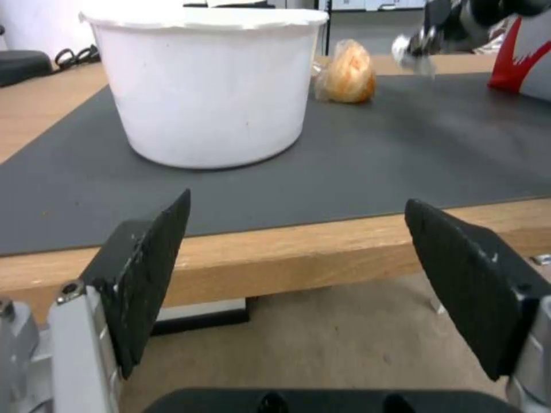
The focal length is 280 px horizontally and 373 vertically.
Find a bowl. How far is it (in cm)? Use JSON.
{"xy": [206, 86], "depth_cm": 21.6}
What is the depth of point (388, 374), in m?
1.01
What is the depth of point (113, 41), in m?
0.21
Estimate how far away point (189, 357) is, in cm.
104.8
